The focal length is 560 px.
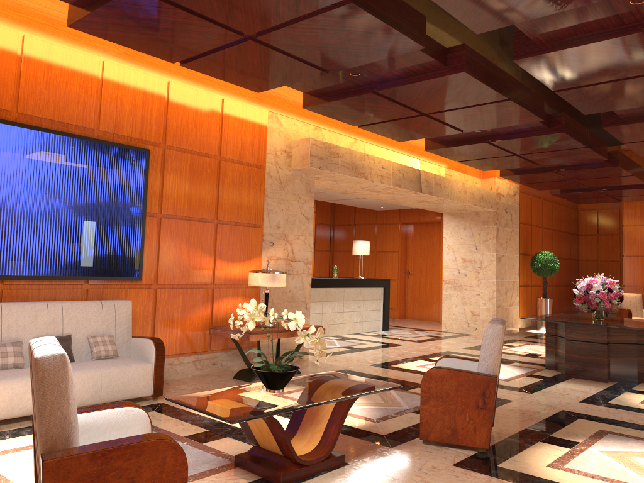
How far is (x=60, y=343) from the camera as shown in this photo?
5.06 metres

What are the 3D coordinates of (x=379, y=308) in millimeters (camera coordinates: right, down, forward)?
(1266, 1964, 12263)

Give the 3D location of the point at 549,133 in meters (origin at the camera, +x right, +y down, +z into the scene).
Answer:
(3.15, -1.18, 7.70)

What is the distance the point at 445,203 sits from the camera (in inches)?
447

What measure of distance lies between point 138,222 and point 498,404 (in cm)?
426

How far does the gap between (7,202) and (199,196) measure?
2167 mm

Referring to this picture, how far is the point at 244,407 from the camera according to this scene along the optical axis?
3309 mm

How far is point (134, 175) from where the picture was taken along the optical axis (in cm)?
605

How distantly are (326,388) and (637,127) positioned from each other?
5.71 meters

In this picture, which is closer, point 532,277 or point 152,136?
point 152,136

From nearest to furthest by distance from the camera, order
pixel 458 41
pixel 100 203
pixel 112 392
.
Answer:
pixel 112 392 → pixel 100 203 → pixel 458 41

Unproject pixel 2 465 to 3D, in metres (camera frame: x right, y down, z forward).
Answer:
(-2.06, 1.58, 3.59)

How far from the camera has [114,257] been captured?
5.85 m

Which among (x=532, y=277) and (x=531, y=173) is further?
(x=532, y=277)

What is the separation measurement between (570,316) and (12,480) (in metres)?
7.41

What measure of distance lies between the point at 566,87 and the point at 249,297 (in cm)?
449

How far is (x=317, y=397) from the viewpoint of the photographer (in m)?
3.65

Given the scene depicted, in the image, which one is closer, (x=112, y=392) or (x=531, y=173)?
(x=112, y=392)

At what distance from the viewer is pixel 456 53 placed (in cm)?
550

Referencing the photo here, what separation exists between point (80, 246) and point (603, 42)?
203 inches

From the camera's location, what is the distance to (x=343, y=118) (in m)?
7.24

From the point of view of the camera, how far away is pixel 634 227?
14.8m

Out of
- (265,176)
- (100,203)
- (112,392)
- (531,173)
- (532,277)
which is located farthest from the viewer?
(532,277)
